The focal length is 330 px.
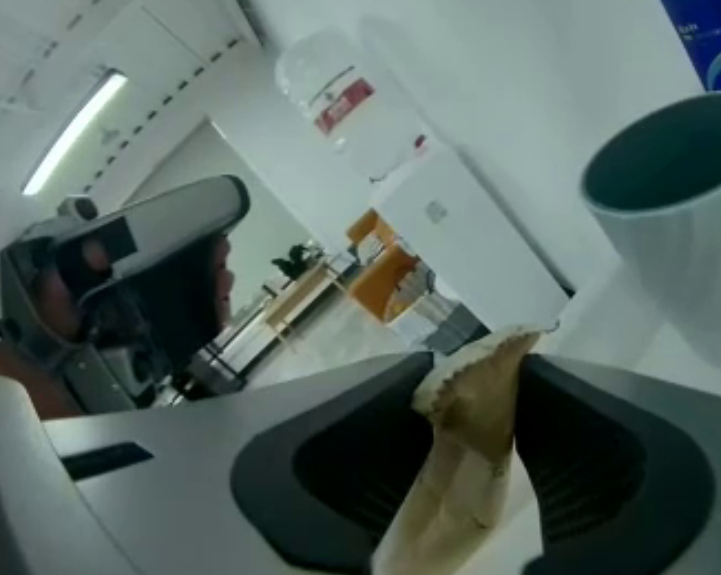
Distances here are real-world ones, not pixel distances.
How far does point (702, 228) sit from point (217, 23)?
146.63 inches

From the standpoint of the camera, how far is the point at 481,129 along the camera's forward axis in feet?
2.207

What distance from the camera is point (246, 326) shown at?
3890mm

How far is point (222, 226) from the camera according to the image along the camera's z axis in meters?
0.183

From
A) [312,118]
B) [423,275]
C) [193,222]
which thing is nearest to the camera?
[193,222]

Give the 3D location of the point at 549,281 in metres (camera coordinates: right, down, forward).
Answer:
(0.606, 0.009, 0.994)

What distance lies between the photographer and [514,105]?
0.479 metres

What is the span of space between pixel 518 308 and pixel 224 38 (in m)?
3.685

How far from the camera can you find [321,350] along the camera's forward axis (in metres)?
3.137

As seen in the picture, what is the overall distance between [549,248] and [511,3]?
30.80 inches

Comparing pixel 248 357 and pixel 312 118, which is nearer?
pixel 312 118

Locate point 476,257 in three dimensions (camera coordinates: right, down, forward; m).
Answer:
(0.334, -0.079, 0.951)

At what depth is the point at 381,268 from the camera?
61.05 inches

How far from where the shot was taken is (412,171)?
34.08 inches

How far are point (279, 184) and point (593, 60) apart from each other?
3.548 m

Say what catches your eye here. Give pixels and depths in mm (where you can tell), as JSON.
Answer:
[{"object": "toothbrush", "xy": [456, 500]}, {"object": "cup", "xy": [695, 211], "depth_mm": 60}, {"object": "blue bottle", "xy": [719, 36], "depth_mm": 74}]

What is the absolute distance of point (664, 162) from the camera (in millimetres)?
101

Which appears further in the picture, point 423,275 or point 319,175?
point 319,175
